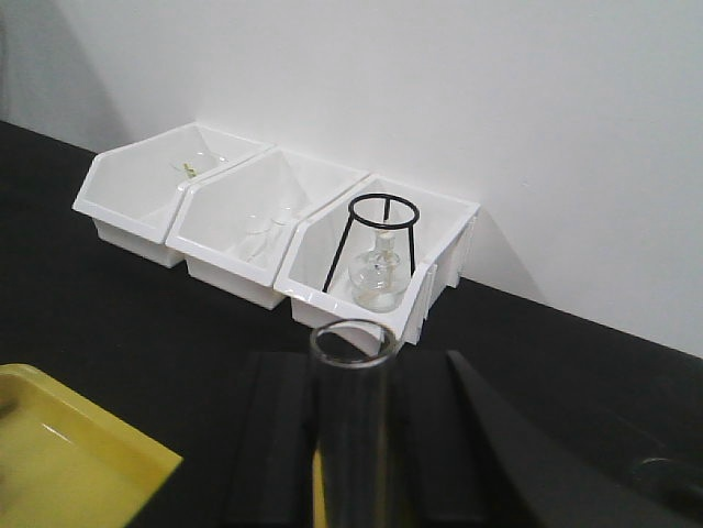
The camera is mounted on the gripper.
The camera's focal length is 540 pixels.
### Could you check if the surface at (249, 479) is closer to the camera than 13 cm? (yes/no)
yes

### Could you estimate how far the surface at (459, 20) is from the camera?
about 61.5 cm

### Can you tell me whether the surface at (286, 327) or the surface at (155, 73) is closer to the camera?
the surface at (286, 327)

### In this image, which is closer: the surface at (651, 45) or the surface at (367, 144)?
the surface at (651, 45)

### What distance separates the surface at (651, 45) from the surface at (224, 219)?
about 52.8 cm

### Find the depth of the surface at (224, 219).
about 72.5 cm

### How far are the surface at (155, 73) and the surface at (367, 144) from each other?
about 38.1 cm

